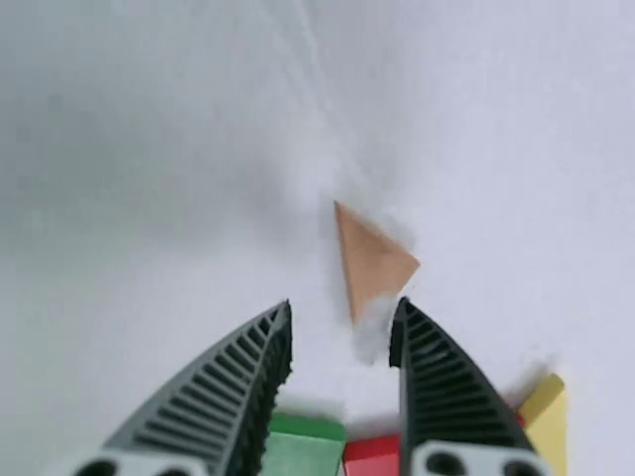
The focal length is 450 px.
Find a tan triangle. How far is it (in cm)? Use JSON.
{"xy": [372, 260], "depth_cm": 14.0}
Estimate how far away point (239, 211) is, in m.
0.135
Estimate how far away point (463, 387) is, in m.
0.096
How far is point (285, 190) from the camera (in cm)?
13.4
